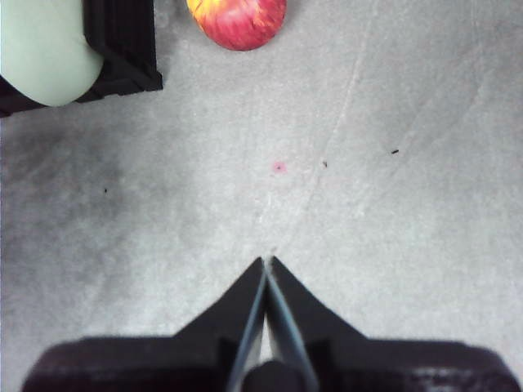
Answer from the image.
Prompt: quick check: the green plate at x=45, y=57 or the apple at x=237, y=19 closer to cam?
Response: The green plate, I think.

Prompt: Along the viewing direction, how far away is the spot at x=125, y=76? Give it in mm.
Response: The spot at x=125, y=76 sits about 306mm away.

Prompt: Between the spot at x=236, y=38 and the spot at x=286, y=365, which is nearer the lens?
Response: The spot at x=286, y=365.

